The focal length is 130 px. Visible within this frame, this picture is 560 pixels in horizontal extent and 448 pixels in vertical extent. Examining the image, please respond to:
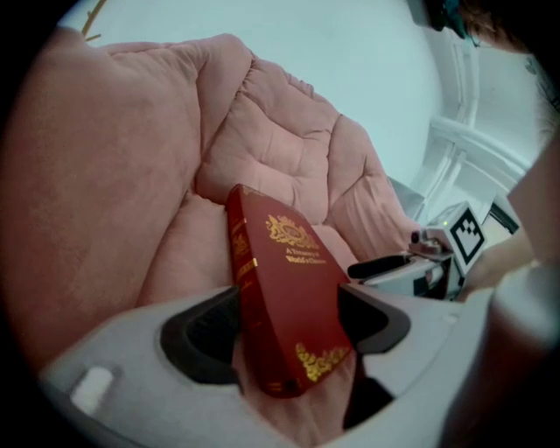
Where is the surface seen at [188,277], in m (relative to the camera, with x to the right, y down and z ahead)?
(-0.083, 0.047, 0.094)

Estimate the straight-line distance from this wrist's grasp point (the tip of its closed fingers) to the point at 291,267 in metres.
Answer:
0.033

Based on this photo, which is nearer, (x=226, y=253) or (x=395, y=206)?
(x=226, y=253)

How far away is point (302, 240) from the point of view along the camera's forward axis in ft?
0.697

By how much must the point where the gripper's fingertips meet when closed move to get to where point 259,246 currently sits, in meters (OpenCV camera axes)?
(-0.034, -0.029, 0.026)

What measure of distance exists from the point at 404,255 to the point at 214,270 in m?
0.265

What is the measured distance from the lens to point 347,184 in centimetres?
39.0

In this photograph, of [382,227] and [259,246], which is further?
[382,227]

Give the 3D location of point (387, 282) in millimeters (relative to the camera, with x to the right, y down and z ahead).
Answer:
(109, 63, 112)

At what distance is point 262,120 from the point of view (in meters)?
0.296

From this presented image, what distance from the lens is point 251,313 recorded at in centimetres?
9.3

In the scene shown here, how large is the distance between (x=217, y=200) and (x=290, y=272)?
0.627 ft

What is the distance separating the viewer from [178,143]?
0.101 m

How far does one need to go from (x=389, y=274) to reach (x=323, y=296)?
80 mm

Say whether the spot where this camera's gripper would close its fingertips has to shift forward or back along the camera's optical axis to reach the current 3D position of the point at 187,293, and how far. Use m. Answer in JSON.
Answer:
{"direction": "back", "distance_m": 0.026}

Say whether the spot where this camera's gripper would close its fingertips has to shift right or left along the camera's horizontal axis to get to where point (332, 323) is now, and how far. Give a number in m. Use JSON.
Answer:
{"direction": "right", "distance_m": 0.043}

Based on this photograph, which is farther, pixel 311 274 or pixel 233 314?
pixel 311 274

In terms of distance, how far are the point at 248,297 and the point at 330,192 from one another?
39.3 centimetres

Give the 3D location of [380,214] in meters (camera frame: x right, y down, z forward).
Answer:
(0.230, -0.021, 0.275)

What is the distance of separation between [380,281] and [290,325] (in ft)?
0.342

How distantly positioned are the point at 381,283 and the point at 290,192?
28.4 centimetres

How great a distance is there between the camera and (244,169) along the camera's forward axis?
0.883ft

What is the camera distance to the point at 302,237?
221 mm

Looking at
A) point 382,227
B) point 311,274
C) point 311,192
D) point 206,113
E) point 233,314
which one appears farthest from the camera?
point 311,192

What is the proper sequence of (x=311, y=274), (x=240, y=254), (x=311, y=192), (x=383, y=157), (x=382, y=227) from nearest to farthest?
(x=240, y=254)
(x=311, y=274)
(x=382, y=227)
(x=311, y=192)
(x=383, y=157)

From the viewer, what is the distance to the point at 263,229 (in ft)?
0.542

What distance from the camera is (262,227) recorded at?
16.7 cm
